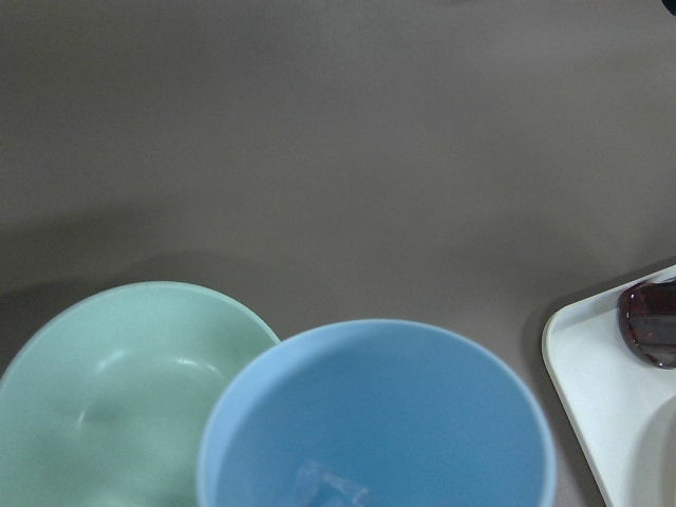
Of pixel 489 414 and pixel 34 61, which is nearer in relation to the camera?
pixel 489 414

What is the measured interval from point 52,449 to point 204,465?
16.5 cm

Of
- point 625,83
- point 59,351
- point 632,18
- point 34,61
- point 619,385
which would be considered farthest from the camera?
point 632,18

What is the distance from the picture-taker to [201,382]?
0.911ft

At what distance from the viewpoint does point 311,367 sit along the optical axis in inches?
5.80

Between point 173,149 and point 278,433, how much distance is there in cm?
23.3

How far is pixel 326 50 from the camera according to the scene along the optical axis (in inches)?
14.96

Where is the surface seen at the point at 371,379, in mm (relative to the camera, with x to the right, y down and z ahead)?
(10, 38, 152)

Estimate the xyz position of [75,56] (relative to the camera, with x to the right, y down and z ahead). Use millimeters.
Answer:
(-174, -132, 324)

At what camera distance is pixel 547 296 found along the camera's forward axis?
36.2 centimetres

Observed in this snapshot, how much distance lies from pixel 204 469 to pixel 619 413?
323 millimetres

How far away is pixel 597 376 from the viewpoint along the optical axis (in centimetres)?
34.6

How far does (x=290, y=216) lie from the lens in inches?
12.95

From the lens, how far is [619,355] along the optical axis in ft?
1.170

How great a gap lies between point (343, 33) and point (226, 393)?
1.102 ft

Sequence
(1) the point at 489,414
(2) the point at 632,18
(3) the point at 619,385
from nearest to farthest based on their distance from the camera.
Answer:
(1) the point at 489,414, (3) the point at 619,385, (2) the point at 632,18

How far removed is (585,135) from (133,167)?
1.195ft

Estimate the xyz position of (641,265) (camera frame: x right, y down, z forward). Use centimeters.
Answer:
(24.4, 0.7, 39.5)

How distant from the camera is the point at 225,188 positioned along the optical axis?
0.322 meters

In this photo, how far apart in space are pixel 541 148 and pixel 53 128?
36.0 cm

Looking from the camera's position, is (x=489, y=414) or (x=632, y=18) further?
(x=632, y=18)

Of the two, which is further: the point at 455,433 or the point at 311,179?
the point at 311,179

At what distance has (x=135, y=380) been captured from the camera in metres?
0.269
